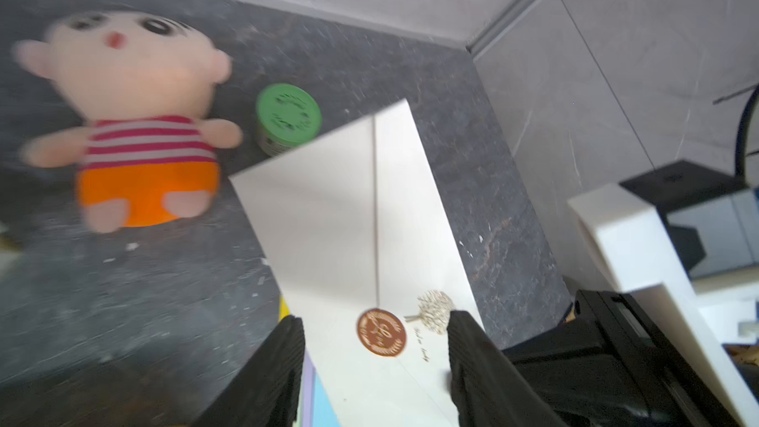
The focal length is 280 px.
Work out how far left or right the green-lidded tin at <287, 116> is from the claw.
[A] 9.7 cm left
[B] 9.7 cm right
[A]
how do i move the hand so it points straight at the plush doll at <136, 108>, left/right and up/down
[A] 18.9 cm left, 3.1 cm up
[B] 18.9 cm right, 3.1 cm down
[C] 18.9 cm right, 3.1 cm up
[D] 18.9 cm left, 3.1 cm down
[A]
vertical offset, wrist-cam image, gripper line to the green-lidded tin at <287, 116>
0.2 cm up
Teleop check — nudging the hand 10 cm forward, would it still be short of the green-lidded tin at <287, 116>?
[A] Yes
[B] No
[A]
How far away along the pointing direction is the plush doll at <136, 108> from the gripper fingertips?
[A] 6.0 cm
[B] 3.8 cm
[C] 15.6 cm
[D] 9.7 cm
[C]
